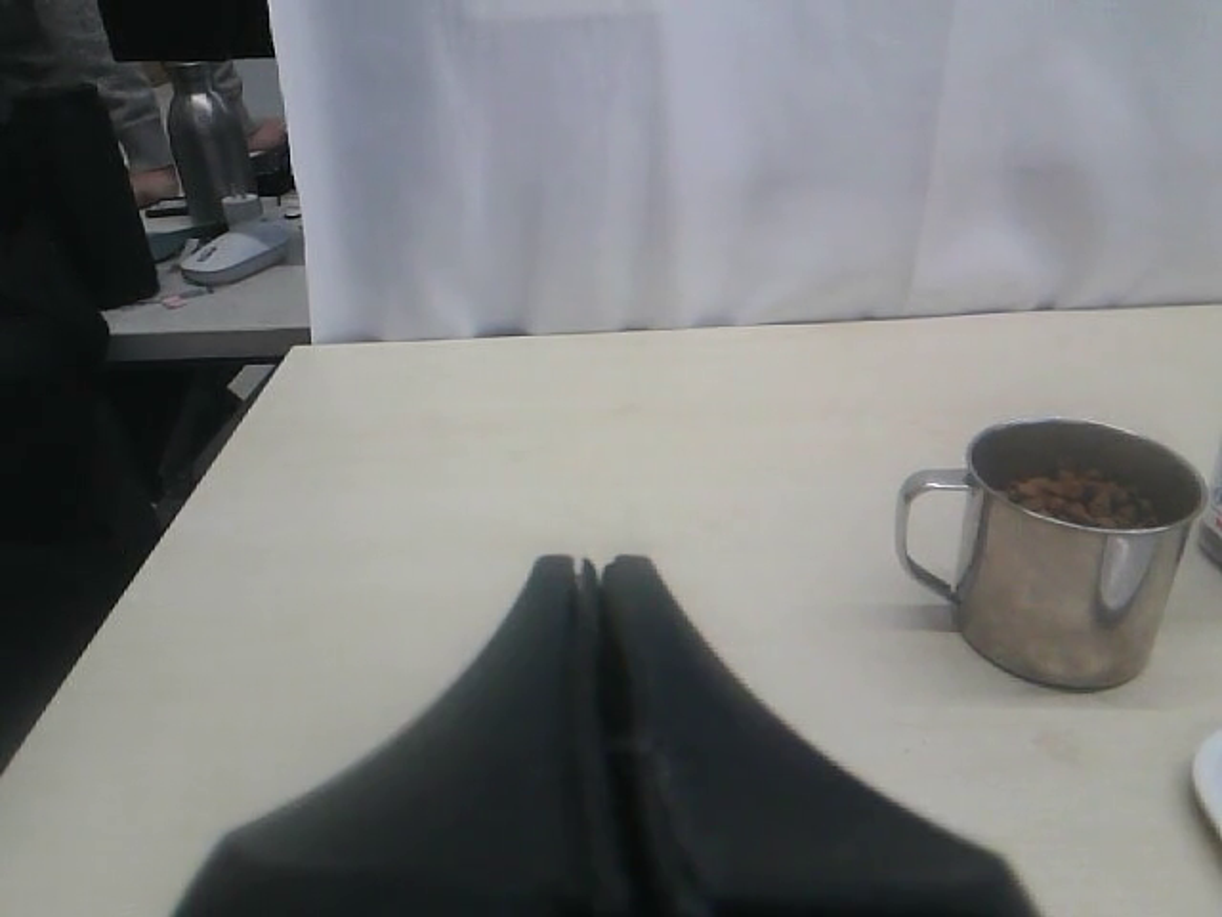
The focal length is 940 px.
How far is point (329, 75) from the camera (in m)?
0.61
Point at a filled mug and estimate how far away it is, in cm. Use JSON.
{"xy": [1070, 554], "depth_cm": 34.1}
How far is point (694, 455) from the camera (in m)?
0.54
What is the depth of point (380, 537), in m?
0.49
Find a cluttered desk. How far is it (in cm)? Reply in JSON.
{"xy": [210, 297], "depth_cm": 86.7}
